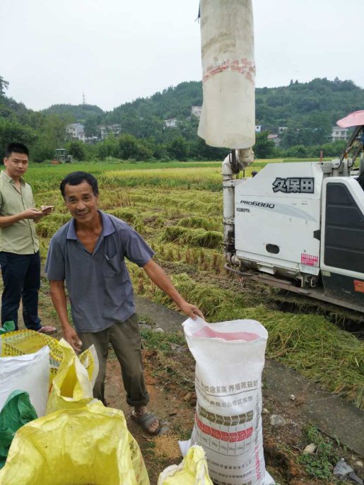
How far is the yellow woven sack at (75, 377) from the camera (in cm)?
145.7
